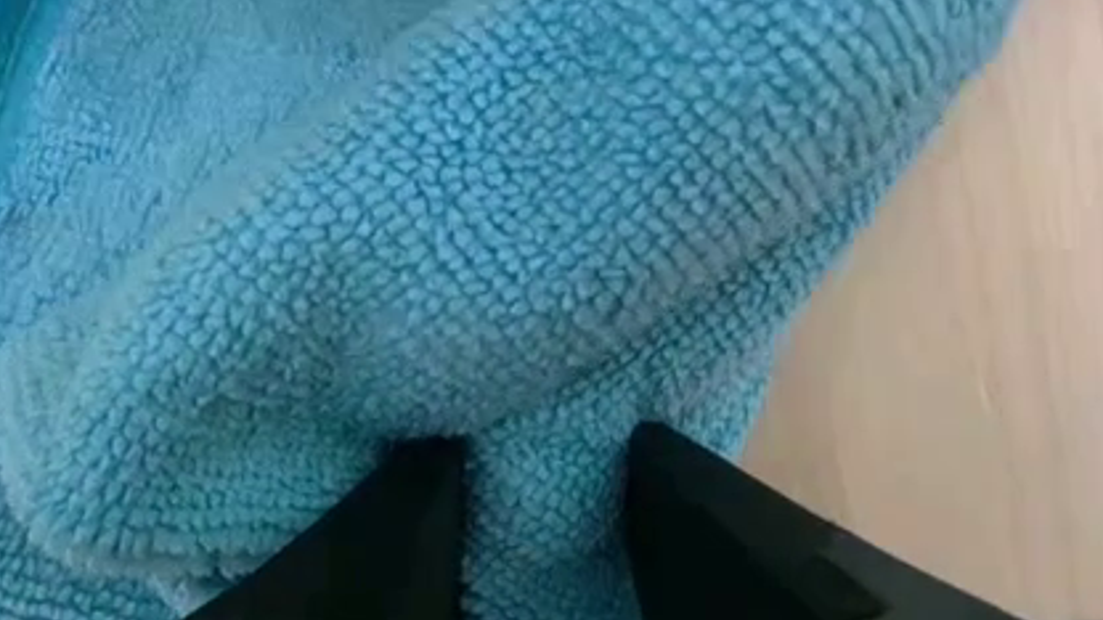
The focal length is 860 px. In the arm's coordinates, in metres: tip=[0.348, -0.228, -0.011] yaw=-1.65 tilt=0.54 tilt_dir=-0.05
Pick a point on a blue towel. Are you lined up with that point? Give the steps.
Blue towel: pixel (518, 422)
Spot straight below the gripper: (537, 460)
Gap right in the image ≈ -0.002 m
Gap up in the image ≈ 0.004 m
Image right, in the arm's axes = (cos(yaw), sin(yaw)) = (cos(-1.65), sin(-1.65)) = (-0.079, -0.997)
Image up, in the arm's axes = (-sin(yaw), cos(yaw)) = (0.997, -0.079)
Move = gap right · image right + gap up · image up = -0.002 · (-0.079, -0.997) + 0.004 · (0.997, -0.079) = (0.004, 0.002) m
New position = tip + move = (0.348, -0.228) + (0.004, 0.002) = (0.352, -0.226) m
Length of the move = √(0.004² + 0.002²) = 0.004 m
Lined up (within 0.02 m)? 0.004 < 0.02, so yes
